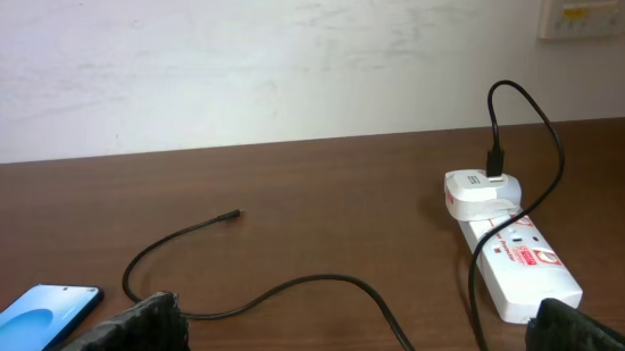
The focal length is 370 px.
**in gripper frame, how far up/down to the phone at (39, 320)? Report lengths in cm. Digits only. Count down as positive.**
16.3

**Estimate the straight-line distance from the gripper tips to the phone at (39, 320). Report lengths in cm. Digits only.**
34.9

